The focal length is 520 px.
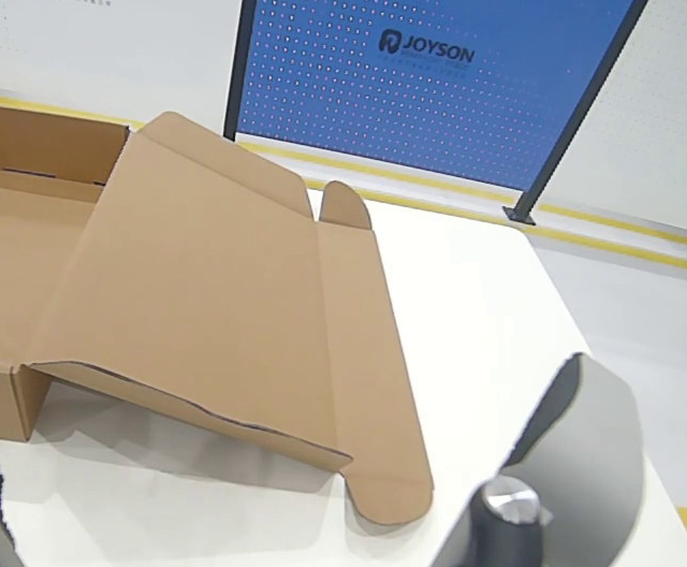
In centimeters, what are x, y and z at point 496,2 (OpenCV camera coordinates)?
(57.2, -106.0, 223.9)

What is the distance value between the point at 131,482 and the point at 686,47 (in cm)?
276.3

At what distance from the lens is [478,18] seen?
2.271m

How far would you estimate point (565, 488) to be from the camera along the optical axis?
0.088 m

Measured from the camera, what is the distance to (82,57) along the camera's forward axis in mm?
2183

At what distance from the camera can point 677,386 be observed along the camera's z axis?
6.355ft

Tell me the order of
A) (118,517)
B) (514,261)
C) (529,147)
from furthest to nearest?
1. (529,147)
2. (514,261)
3. (118,517)

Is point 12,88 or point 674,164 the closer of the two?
point 12,88

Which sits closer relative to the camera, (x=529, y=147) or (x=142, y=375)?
(x=142, y=375)

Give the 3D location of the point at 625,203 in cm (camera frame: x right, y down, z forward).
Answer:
(133.6, -36.7, 280.6)

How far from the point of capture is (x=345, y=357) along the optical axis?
0.412 metres

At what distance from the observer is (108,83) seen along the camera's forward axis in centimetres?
226.1

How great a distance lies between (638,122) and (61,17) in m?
2.486

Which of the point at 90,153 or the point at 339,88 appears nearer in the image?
the point at 90,153

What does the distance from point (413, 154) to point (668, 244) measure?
1.391m

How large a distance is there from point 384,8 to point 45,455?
2.294 m

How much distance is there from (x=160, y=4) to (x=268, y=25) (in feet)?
1.457

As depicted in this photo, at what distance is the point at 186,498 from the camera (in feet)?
0.921

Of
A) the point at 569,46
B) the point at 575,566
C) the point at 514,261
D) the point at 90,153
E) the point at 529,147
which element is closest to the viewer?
the point at 575,566

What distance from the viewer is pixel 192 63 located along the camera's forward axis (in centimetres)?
225.8

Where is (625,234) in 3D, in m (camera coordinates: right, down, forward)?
(1.376, -0.225, 2.869)

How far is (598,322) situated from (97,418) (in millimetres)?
2134

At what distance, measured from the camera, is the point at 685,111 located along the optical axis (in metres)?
2.532
